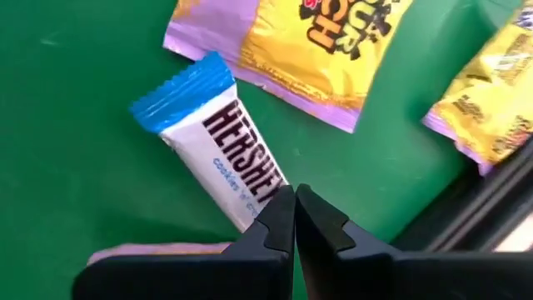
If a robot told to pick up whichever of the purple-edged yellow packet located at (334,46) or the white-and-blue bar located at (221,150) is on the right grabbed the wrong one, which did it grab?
the white-and-blue bar

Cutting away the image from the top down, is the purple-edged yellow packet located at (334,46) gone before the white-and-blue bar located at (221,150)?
yes

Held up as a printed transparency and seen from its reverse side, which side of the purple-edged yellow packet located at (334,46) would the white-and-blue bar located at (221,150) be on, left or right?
right

